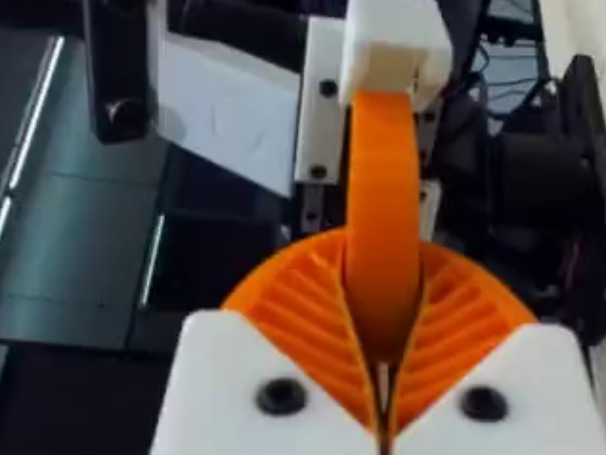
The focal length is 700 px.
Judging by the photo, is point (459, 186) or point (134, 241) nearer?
point (459, 186)

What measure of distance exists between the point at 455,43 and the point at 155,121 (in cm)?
70.6

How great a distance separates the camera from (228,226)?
10.625ft

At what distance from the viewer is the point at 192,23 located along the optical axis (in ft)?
1.154

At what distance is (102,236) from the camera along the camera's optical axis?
3100 millimetres

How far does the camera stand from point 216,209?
327.8 centimetres

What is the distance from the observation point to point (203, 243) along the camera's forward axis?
3.183 meters

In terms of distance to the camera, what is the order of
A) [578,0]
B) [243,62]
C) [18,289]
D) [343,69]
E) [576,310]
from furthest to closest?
[18,289] → [578,0] → [576,310] → [243,62] → [343,69]

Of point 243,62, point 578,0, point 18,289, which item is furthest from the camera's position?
point 18,289

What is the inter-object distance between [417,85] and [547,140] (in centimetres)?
24.2

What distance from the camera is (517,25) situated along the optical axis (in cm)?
110.6

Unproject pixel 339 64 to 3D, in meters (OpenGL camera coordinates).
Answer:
(0.015, 0.065, -0.274)

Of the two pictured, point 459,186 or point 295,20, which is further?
point 459,186

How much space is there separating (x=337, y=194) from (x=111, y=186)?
3030 millimetres

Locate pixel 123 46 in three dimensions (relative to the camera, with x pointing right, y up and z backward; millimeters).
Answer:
(-88, 89, -351)

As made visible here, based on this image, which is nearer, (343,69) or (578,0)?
(343,69)

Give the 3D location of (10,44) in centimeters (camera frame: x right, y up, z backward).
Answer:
(-132.6, 83.7, -330.0)

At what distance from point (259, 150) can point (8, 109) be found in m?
3.141

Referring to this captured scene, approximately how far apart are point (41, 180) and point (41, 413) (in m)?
1.612

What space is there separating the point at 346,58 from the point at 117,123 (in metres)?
0.165

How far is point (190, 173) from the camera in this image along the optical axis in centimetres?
332.8

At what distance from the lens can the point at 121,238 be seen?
10.212 feet

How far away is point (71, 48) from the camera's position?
11.239ft
